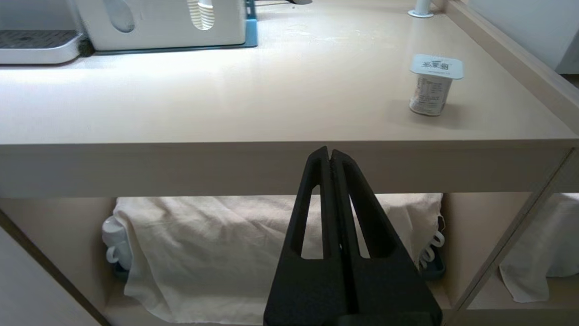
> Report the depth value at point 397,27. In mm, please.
706mm
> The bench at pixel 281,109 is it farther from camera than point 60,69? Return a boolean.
False
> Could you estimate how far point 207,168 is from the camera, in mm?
432mm
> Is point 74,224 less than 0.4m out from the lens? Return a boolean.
False
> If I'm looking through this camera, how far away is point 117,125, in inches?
17.2in
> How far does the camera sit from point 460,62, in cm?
42.2cm
